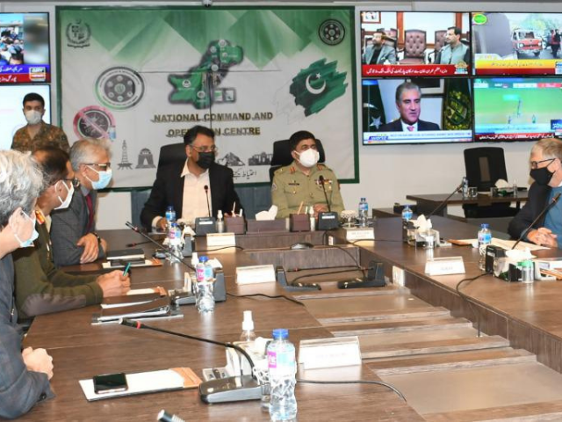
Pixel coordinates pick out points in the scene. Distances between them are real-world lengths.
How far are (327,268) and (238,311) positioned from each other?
165cm

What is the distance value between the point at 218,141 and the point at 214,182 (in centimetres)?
241

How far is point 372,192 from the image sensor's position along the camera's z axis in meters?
8.26

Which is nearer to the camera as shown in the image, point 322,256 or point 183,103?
point 322,256

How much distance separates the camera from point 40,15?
759cm

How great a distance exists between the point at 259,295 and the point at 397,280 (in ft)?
3.03

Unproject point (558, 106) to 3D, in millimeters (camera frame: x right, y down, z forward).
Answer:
(2929, -1100, 8376)

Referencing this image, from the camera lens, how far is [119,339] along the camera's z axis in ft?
7.33

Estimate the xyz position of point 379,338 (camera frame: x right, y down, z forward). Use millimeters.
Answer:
(335, 431, 2691)

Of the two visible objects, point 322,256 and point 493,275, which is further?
point 322,256

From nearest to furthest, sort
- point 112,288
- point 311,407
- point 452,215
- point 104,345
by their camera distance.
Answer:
point 311,407
point 104,345
point 112,288
point 452,215

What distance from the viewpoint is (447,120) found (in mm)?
8145

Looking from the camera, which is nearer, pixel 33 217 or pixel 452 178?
pixel 33 217

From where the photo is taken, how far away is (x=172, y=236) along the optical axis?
12.7ft

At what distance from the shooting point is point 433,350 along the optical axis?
243 centimetres

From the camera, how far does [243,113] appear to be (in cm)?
791

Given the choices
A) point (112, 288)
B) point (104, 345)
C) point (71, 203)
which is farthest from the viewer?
point (71, 203)

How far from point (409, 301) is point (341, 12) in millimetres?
5352

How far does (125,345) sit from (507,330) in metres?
1.18

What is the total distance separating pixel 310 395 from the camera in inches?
67.0

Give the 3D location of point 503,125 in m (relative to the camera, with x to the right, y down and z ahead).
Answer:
(2.32, -0.89, 8.26)

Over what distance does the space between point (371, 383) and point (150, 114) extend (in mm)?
6382

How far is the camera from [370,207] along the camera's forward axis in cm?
829
